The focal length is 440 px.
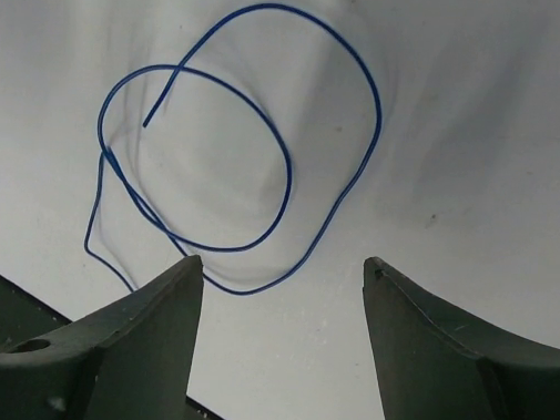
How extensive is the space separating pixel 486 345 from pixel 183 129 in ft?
0.491

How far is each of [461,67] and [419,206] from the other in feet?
0.163

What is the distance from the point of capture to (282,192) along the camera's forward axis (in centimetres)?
18.0

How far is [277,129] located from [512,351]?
4.73 inches

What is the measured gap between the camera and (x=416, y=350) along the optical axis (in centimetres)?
8.7

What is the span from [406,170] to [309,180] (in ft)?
0.124

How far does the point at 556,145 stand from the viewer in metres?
0.130

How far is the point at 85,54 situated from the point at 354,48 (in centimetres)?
12.2

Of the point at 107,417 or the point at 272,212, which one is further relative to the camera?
the point at 272,212

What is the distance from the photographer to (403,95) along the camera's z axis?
14.4 centimetres

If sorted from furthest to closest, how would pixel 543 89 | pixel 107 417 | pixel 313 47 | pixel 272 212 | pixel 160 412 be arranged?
1. pixel 272 212
2. pixel 313 47
3. pixel 543 89
4. pixel 160 412
5. pixel 107 417

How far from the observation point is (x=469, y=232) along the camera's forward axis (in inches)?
6.03

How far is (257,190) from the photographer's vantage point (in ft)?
0.606

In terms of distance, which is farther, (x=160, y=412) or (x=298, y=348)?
(x=298, y=348)

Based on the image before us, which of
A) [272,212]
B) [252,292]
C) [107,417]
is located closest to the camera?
[107,417]

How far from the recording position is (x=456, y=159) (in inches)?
5.70

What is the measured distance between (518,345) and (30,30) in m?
0.228

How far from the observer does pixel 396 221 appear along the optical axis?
16.4 centimetres

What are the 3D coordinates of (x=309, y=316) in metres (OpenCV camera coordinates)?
(0.014, 0.050, 0.202)

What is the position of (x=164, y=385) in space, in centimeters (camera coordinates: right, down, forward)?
(-2.7, 4.1, 10.1)

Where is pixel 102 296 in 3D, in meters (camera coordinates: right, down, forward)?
(-0.110, 0.054, 0.268)

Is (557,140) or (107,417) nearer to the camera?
(107,417)

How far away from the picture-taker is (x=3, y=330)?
1.104ft
